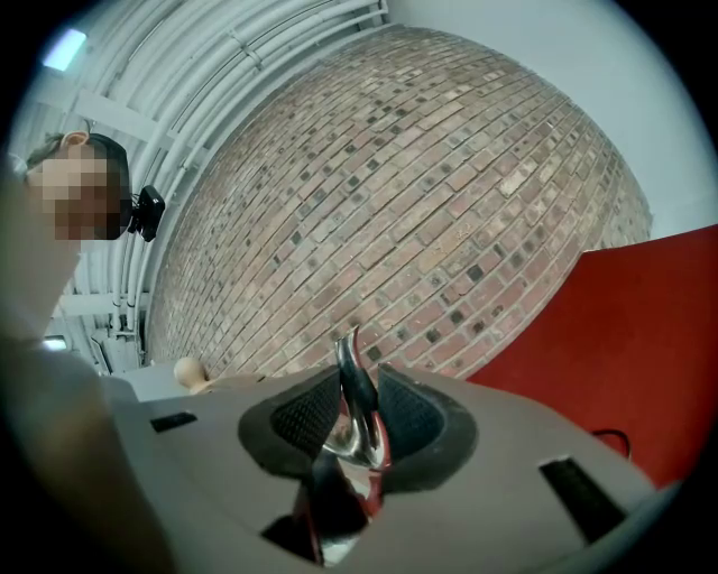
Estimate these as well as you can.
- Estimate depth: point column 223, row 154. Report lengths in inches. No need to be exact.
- 30 in.
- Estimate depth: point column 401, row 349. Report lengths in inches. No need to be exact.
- 19 in.
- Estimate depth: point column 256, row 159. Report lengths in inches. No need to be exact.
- 26 in.
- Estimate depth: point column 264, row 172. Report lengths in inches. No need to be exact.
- 25 in.
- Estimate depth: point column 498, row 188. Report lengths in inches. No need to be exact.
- 15 in.
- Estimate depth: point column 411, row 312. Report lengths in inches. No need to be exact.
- 18 in.
